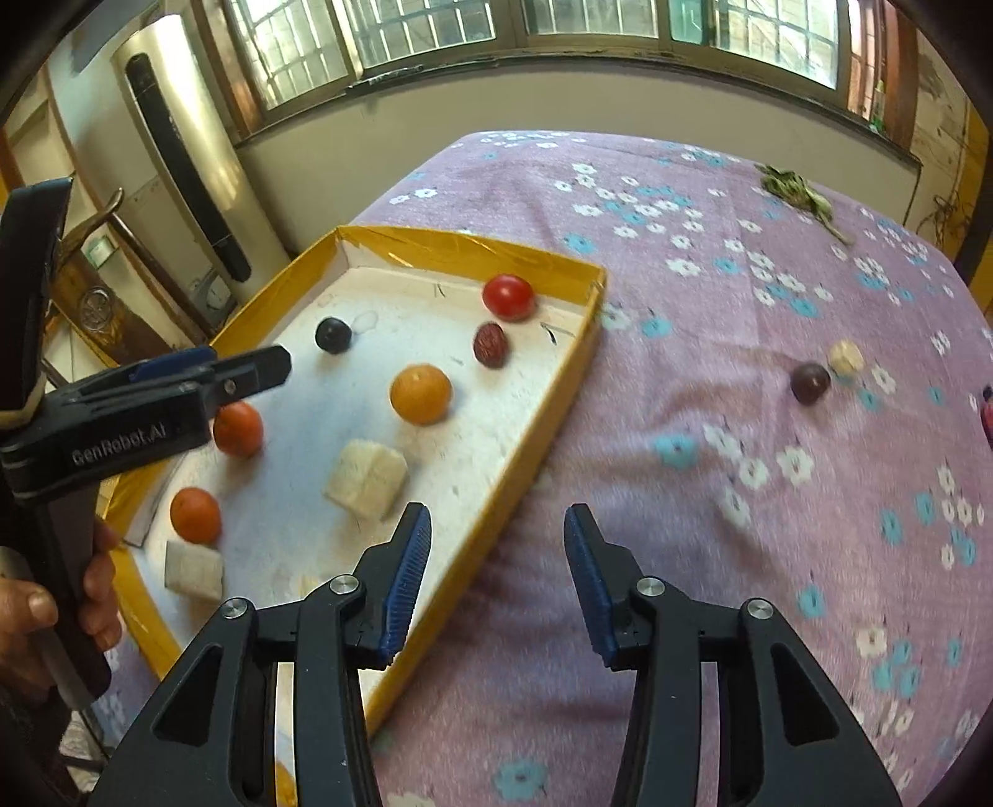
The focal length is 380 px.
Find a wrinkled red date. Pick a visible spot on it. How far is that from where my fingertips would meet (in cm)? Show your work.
Where the fingertips would meet: at (496, 519), depth ~ 12.9 cm
Wrinkled red date: at (491, 348), depth ~ 21.3 cm
Forward = object depth - fingertip depth = 21.3 - 12.9 = 8.4 cm
Right of the fingertips ~ -0.2 cm
Down from the fingertips ~ -7.3 cm
Distance = sqrt(forward**2 + right**2 + down**2) = sqrt(8.4**2 + (-0.2)**2 + (-7.3)**2) = 11.1 cm
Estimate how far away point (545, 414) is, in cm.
16.1
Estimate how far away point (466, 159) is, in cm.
42.2
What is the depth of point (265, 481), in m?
0.20
